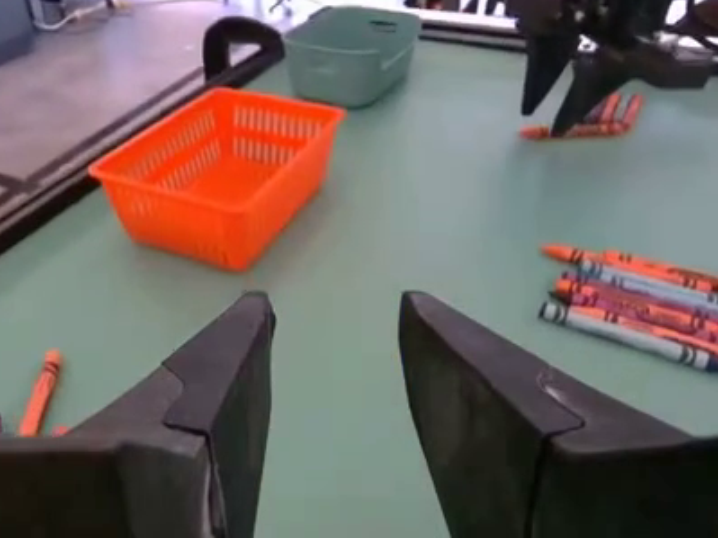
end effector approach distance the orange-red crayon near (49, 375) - 15 centimetres.
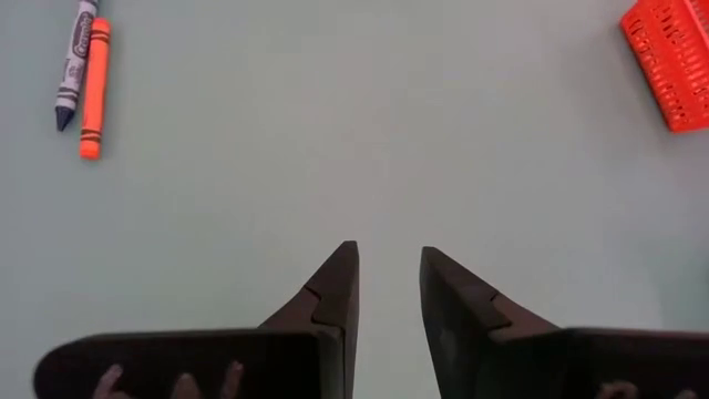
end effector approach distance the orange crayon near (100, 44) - 12 centimetres.
